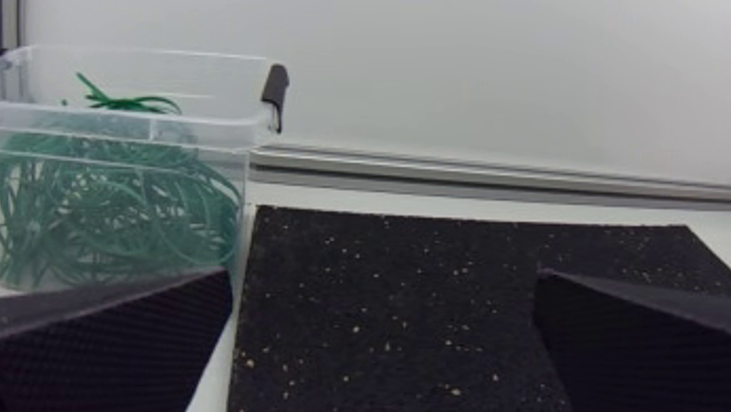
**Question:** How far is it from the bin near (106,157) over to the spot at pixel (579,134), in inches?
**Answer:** 24.7

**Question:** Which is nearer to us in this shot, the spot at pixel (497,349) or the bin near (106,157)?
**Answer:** bin near (106,157)

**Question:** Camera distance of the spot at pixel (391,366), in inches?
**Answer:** 13.2

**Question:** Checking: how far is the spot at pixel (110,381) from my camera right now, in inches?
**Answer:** 2.5

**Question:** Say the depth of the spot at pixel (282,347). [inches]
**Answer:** 13.3

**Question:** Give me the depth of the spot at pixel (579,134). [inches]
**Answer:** 26.1

